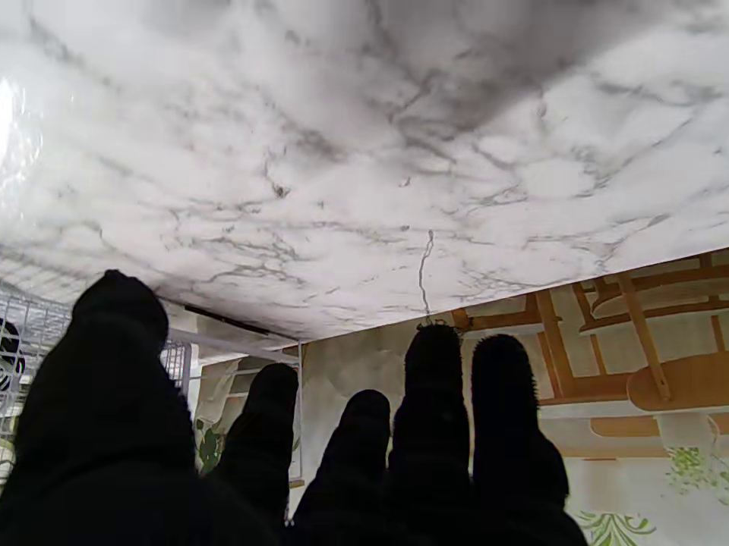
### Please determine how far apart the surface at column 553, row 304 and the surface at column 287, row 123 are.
0.53 m

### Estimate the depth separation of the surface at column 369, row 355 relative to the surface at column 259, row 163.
0.57 m

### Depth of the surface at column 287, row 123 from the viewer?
0.17 m

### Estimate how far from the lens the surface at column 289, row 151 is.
0.19 m

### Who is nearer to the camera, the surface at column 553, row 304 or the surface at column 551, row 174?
The surface at column 551, row 174

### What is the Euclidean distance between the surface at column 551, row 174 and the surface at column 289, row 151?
0.13 m

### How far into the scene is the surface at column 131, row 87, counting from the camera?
0.15 m

